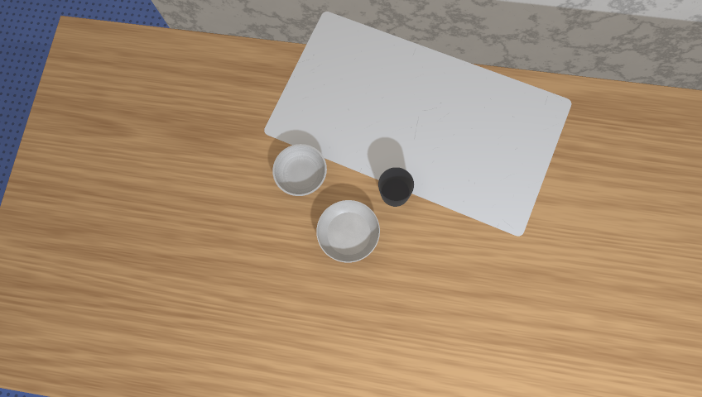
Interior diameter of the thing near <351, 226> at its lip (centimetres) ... 10.2
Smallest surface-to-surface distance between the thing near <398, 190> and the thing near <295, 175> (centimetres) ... 9.3
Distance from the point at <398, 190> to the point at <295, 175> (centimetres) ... 18.2
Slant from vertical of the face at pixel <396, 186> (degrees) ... 90
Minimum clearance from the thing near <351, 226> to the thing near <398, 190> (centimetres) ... 2.7
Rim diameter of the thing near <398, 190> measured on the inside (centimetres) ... 5.6
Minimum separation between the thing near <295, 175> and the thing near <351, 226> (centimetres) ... 3.7
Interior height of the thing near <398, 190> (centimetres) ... 5.0
